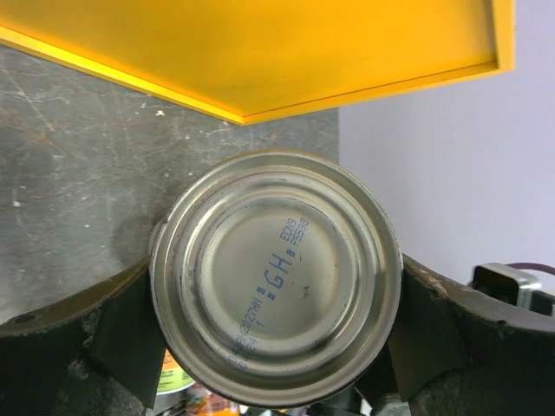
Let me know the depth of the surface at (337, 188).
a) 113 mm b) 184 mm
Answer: a) 113 mm
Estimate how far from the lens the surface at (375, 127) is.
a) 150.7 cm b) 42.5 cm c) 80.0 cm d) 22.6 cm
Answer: c) 80.0 cm
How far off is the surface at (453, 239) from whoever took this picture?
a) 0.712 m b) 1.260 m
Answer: a) 0.712 m
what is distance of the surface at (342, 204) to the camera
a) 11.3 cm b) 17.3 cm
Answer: a) 11.3 cm
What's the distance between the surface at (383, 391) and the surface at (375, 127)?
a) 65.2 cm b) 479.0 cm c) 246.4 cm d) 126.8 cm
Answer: a) 65.2 cm
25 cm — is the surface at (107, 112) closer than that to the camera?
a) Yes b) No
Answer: b) No
